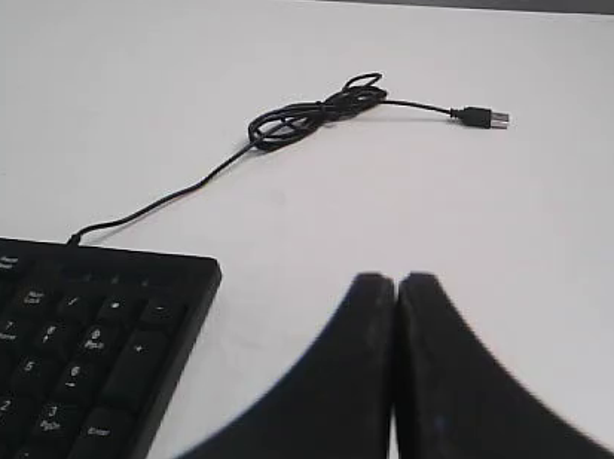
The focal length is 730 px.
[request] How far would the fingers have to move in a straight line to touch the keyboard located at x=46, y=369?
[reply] From the end effector fingertips to the keyboard located at x=46, y=369 it is 224 millimeters.
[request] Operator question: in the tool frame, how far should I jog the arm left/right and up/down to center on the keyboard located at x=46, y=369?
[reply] In the gripper's frame, pointing the fingers straight at the keyboard located at x=46, y=369 calls for a shift of 134 millimeters to the left and 106 millimeters down.
